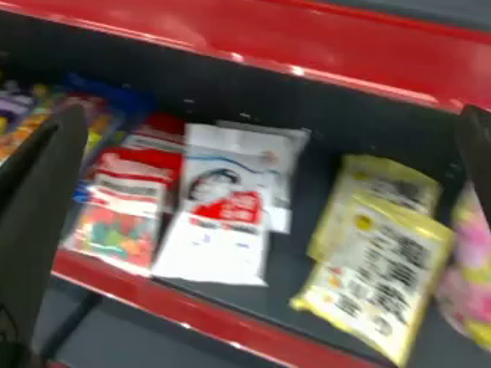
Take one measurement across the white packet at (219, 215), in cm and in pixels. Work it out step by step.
Real size ~ 21.2 cm
Edges: (208, 279), (235, 130)
Size in pixels = sqrt((235 - 208)**2 + (279 - 130)**2) = 151 px
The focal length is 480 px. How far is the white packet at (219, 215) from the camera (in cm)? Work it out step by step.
Distance from the camera = focal length * real size / size in pixels = 480 * 21.2 / 151 = 67.4 cm
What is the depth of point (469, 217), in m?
0.492
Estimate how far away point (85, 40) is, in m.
0.793
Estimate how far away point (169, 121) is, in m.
0.793
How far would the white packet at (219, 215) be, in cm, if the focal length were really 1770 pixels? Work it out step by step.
Distance from the camera = focal length * real size / size in pixels = 1770 * 21.2 / 151 = 248.5 cm
